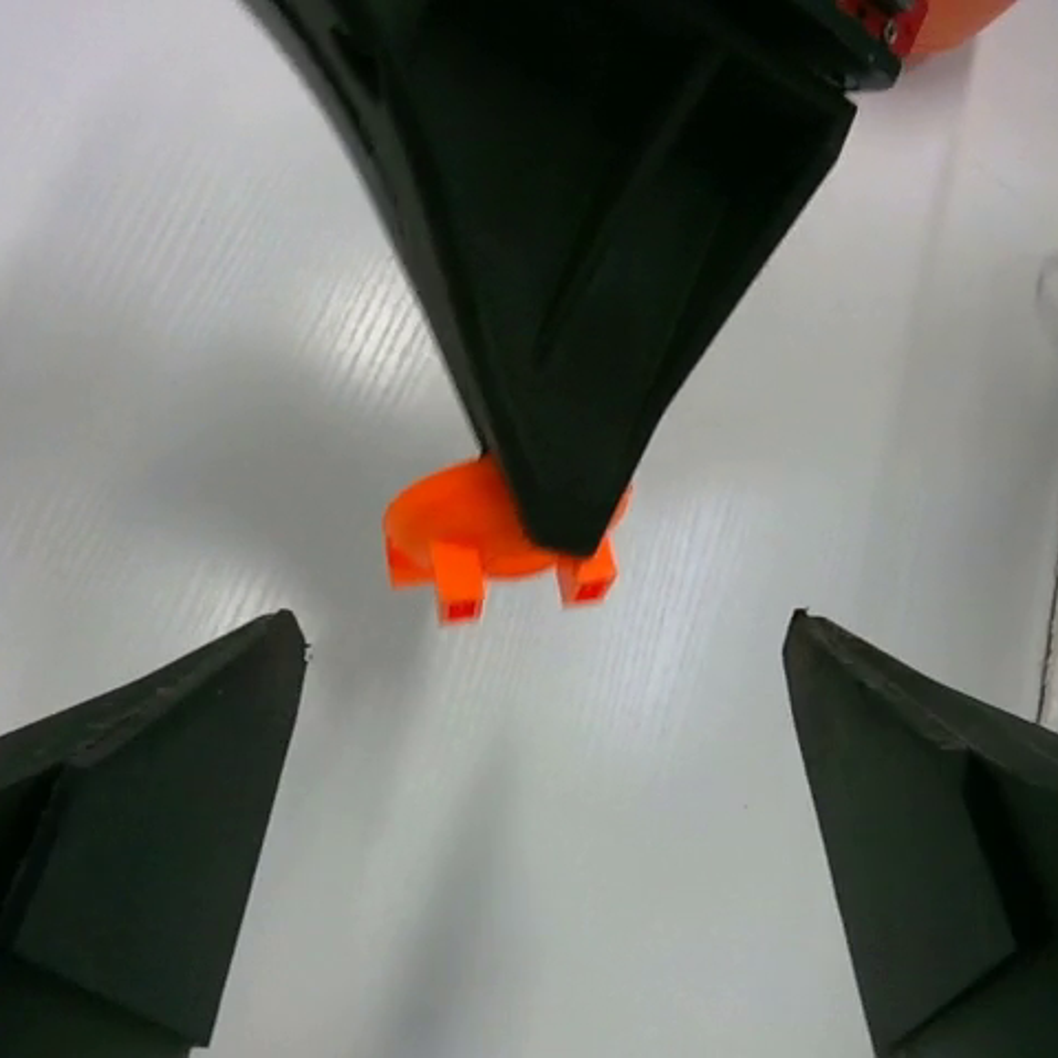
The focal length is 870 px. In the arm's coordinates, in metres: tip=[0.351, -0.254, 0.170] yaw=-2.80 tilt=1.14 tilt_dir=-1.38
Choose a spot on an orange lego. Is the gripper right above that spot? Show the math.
Orange lego: at (455, 538)
Where the gripper would land: (408, 693)
Offset right in the picture ≈ -0.015 m (as if seen from straight overhead; perspective puts the point's pixel right of the landing spot)
Offset up in the picture ≈ 0.017 m
Picture right, in the arm's axes = (cos(yaw), sin(yaw)) = (cos(-2.80), sin(-2.80)) = (-0.942, -0.335)
Picture up, in the arm's axes = (-sin(yaw), cos(yaw)) = (0.335, -0.942)
Move = offset right × picture right + offset up × picture up = -0.015 × (-0.942, -0.335) + 0.017 × (0.335, -0.942) = (0.020, -0.011) m
Target = tip + move = (0.351, -0.254) + (0.020, -0.011) = (0.371, -0.265) m
Length of the move = √(0.020² + (-0.011)²) = 0.023 m
Lined up (within 0.02 m)? 0.023 ≥ 0.02, so no
